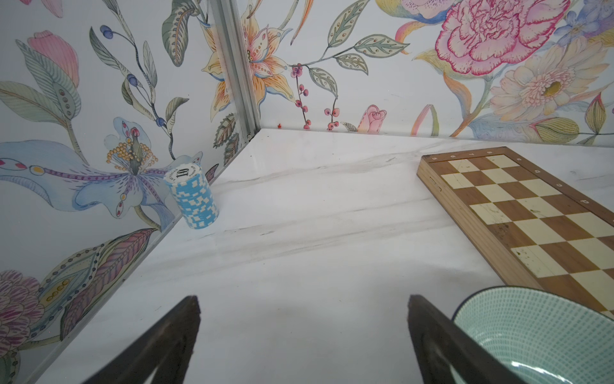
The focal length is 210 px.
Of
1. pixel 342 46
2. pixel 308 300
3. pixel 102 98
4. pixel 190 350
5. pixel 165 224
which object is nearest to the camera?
pixel 190 350

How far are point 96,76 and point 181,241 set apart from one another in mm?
195

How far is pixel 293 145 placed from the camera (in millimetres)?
412

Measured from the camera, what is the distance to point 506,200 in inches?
8.89

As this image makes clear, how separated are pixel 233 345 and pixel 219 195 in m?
0.190

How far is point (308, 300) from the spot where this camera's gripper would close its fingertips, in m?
0.111

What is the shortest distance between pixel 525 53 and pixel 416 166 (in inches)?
9.65

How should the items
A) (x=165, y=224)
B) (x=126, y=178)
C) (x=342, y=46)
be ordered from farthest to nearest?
(x=342, y=46)
(x=165, y=224)
(x=126, y=178)

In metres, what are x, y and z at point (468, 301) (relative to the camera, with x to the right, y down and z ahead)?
(0.099, 0.065, 0.130)

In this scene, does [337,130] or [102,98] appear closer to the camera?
[102,98]

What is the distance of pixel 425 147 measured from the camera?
14.69 inches

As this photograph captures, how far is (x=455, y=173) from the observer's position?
0.867 feet

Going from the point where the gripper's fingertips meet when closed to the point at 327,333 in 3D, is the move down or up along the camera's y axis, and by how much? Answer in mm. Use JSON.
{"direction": "down", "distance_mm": 60}

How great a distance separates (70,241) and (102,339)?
0.378 ft

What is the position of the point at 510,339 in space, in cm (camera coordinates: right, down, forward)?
(12.9, 9.0, 13.5)

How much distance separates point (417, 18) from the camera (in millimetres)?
352

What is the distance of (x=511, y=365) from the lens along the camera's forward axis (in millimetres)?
137

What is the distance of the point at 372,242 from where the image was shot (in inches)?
9.31

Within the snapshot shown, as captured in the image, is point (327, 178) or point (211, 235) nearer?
point (211, 235)

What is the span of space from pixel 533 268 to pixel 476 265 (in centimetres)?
4.1

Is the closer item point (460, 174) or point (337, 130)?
point (460, 174)

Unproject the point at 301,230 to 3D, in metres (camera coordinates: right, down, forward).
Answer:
(-0.003, 0.049, 0.256)

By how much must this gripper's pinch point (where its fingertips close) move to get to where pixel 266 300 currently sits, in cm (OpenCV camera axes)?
(-3.4, 4.7, 10.3)

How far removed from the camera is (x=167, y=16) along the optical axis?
30.6 cm

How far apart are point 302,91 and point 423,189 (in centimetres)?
30.7

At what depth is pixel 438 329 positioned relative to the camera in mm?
75

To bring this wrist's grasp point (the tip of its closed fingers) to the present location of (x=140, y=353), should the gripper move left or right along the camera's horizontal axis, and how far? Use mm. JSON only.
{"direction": "left", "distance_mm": 48}
